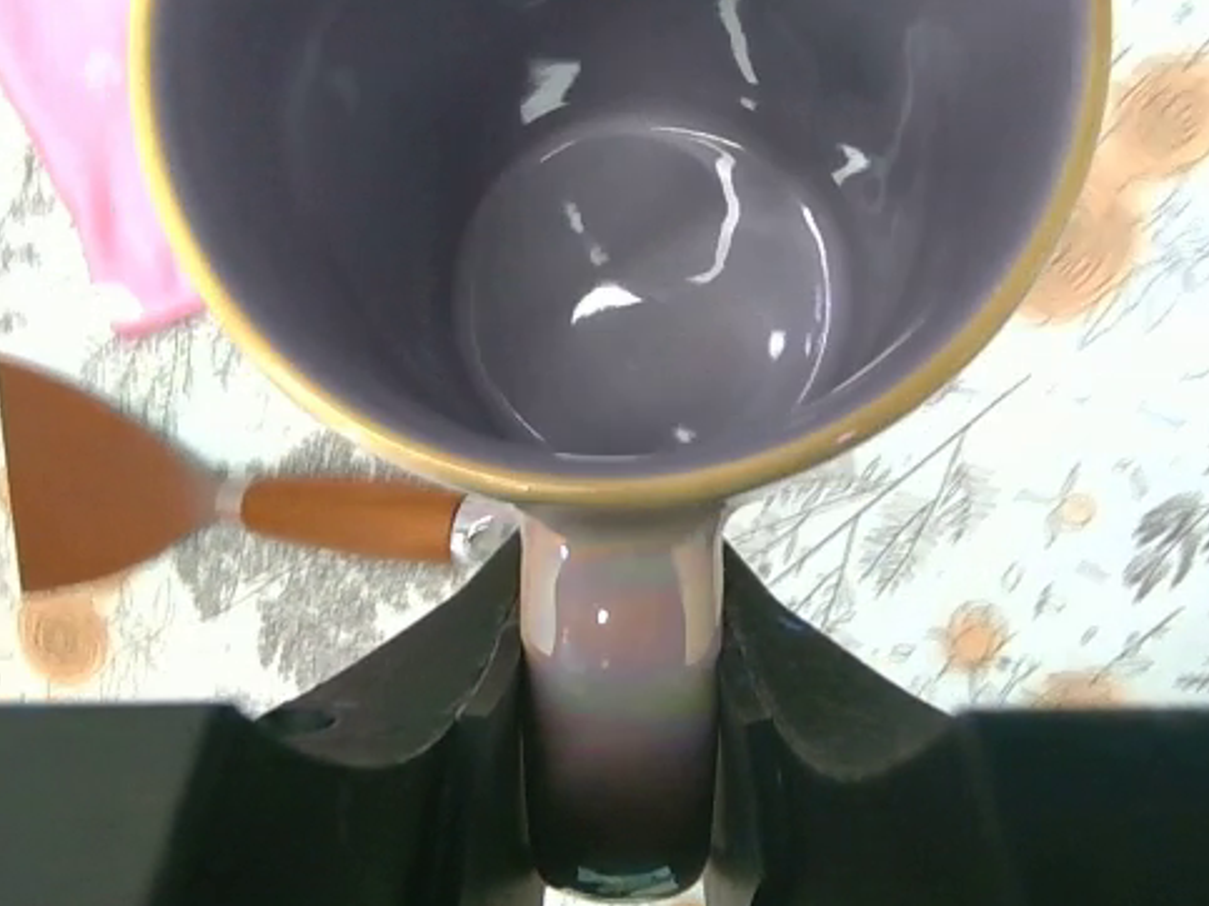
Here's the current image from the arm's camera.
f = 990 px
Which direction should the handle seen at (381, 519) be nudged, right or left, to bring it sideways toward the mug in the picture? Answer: Right.
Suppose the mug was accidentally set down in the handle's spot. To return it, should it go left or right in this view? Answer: Right.
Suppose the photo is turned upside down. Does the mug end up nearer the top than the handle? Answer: No.
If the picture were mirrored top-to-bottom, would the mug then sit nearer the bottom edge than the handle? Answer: Yes.
